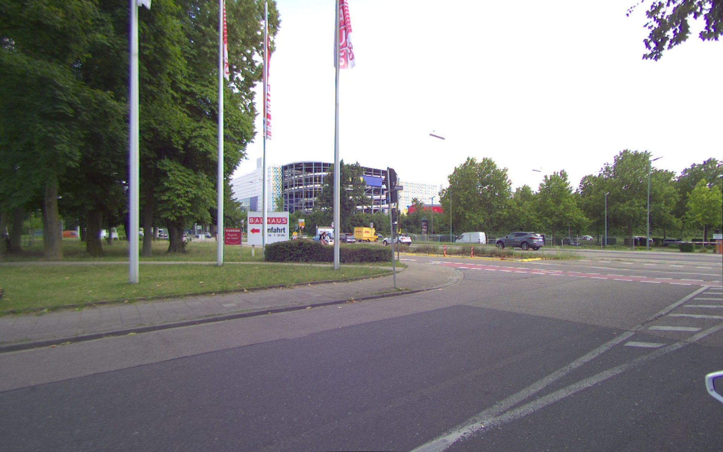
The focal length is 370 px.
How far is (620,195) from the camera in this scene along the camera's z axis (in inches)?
2690

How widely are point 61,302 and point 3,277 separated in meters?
5.09

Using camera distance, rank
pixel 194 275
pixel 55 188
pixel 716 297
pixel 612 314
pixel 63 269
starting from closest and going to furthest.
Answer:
pixel 612 314
pixel 716 297
pixel 194 275
pixel 63 269
pixel 55 188

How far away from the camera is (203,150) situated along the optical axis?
68.2ft

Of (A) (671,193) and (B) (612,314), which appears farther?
(A) (671,193)

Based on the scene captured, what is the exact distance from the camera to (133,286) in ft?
28.8

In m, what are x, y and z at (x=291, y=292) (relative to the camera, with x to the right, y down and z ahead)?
(-1.79, 1.49, 9.09)

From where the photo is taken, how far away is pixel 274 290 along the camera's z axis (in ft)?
30.1

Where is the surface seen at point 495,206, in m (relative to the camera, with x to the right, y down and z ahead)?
(25.76, -4.21, 72.56)

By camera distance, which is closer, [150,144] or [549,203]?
[150,144]

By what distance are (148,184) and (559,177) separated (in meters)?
68.8

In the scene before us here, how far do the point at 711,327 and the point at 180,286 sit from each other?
33.3 feet

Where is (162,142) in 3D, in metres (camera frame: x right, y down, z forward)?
(-9.93, -4.07, 18.23)

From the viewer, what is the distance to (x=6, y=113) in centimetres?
1240

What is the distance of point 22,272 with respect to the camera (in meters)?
11.4

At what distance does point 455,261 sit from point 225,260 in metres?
10.8

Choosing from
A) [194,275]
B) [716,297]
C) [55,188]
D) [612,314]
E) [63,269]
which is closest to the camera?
[612,314]

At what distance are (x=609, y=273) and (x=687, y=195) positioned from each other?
66.5 m

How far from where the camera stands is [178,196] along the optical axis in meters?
17.4

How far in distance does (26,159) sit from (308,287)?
12.8 m

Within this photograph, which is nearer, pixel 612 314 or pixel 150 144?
pixel 612 314

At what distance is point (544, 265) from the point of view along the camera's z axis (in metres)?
16.3

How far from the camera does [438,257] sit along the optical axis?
21.1m
